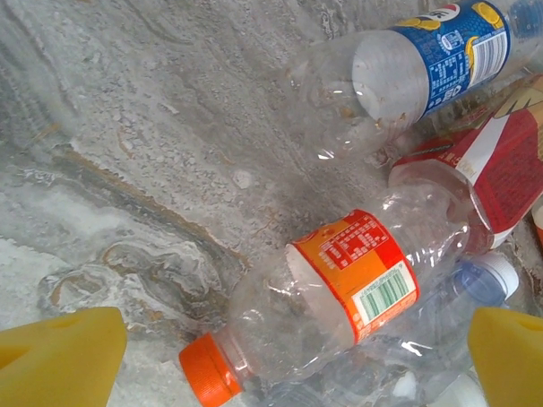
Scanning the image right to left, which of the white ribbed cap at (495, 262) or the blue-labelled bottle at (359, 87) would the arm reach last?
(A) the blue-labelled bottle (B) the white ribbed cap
A
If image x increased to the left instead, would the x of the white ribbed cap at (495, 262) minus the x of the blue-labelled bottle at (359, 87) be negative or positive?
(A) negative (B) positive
A
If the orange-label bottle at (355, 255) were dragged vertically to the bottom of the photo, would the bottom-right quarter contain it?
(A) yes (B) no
A
